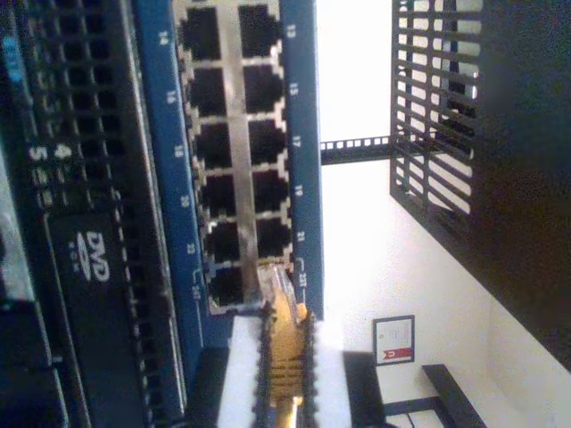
> Any idea how far the switch located at 300,134 is from the spot at 528,272?
In the real scene, the switch located at 300,134 and the spot at 528,272 are separated by 25.0 centimeters, point to point.
> Any idea how far the spot at 355,118 is from the spot at 480,274?
In the real scene, the spot at 355,118 and the spot at 480,274 are separated by 241.9 centimeters, point to point.
> Any idea how far the spot at 497,270 is from the spot at 241,113?
In the real scene, the spot at 497,270 and the spot at 241,113 are separated by 29.5 centimeters, point to point.
> Any idea how far the spot at 299,263 is from the spot at 352,85?
In the real scene, the spot at 299,263 and the spot at 352,85 are separated by 262.9 centimeters, point to point.
> What depth does the camera see the spot at 241,113 at?
The picture puts the spot at 241,113 at a depth of 14.4 centimeters.
> Distance from camera: which is greater, the switch located at 300,134 or the spot at 355,118?
Of the switch located at 300,134 and the spot at 355,118, the one sitting further away is the spot at 355,118.
